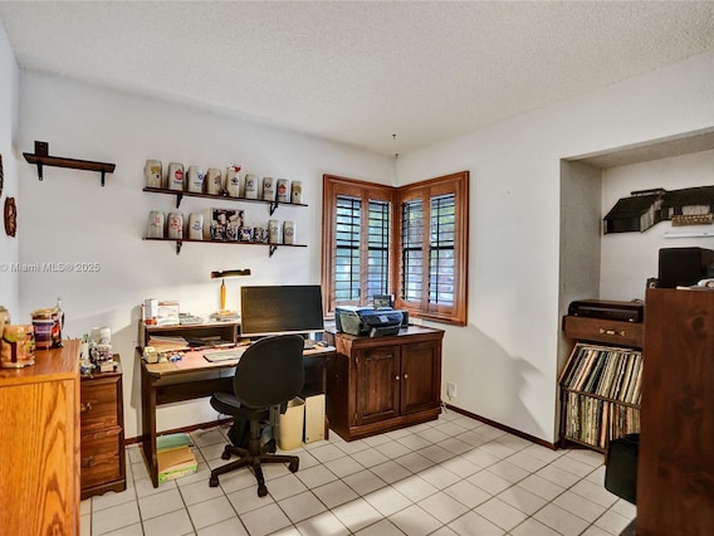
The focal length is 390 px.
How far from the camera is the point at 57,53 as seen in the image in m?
2.34

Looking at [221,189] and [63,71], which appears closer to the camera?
[63,71]

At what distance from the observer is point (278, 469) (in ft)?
8.77

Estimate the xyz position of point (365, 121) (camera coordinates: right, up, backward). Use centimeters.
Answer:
(7, 130, -346)

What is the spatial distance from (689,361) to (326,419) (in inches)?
97.7

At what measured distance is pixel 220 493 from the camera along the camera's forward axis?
2.36m

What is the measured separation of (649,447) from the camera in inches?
54.9

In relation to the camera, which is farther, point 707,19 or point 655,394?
point 707,19

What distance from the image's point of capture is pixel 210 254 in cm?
328

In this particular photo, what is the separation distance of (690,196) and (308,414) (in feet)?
10.8

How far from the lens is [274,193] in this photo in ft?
11.4

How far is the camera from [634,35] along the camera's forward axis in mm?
2220

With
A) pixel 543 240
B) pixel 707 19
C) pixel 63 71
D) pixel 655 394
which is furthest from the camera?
pixel 543 240

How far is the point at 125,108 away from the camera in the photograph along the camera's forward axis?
2.89 m

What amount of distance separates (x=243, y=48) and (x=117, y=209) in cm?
154

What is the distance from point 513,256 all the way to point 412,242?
1182 mm

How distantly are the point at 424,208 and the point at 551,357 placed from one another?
1.88m

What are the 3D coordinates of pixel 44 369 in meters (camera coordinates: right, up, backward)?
(-1.01, -0.33, -1.22)

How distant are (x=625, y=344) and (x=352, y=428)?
212 centimetres

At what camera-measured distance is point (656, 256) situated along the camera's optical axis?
3.13 m

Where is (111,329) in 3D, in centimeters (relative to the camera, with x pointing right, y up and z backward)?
(-185, -46, -286)

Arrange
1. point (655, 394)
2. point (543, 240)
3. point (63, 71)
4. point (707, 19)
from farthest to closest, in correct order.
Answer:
point (543, 240), point (63, 71), point (707, 19), point (655, 394)

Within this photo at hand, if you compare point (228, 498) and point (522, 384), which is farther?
point (522, 384)
